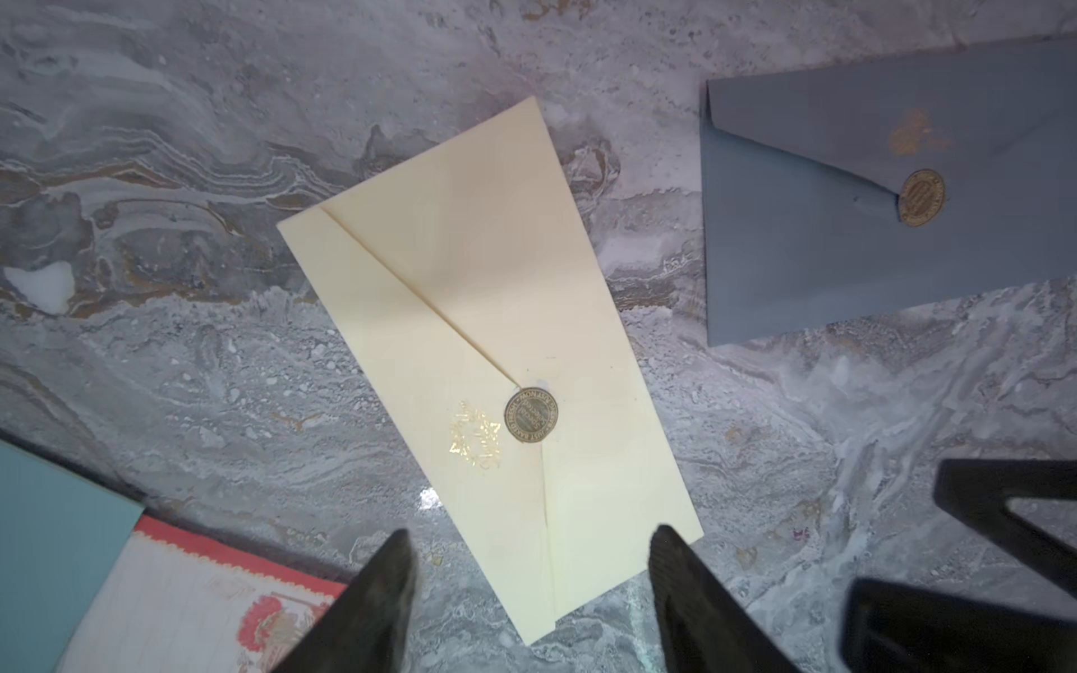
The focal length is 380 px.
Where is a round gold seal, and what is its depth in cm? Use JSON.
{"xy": [533, 405], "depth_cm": 17.7}
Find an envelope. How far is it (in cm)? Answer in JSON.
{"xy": [446, 258], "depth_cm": 15.8}
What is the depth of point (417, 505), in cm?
17.8
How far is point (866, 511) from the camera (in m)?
0.22
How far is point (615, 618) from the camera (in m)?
0.21
